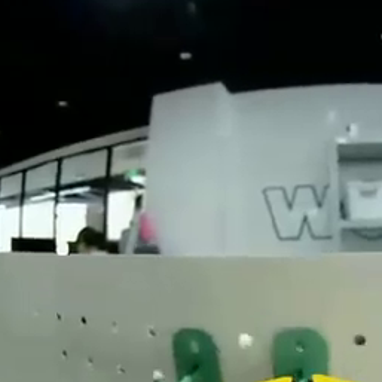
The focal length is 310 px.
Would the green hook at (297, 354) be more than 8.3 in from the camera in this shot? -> no
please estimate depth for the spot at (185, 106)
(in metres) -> About 2.955 m from the camera.
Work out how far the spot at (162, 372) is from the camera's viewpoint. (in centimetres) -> It's about 14.8 cm away.
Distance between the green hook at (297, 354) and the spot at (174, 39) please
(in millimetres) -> They're about 2654 mm apart.
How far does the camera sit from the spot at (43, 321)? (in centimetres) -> 19.2 cm, roughly.
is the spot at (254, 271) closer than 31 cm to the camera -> yes
